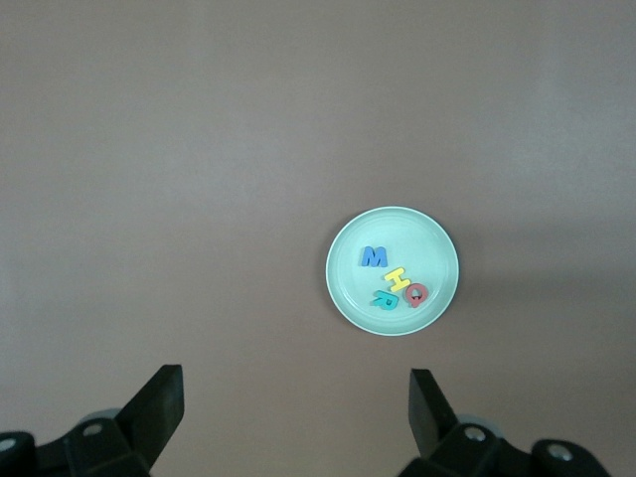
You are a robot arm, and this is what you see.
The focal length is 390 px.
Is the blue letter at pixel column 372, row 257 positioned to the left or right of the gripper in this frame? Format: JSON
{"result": "right"}
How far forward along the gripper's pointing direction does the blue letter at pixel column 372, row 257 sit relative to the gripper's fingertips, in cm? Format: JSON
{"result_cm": 44}
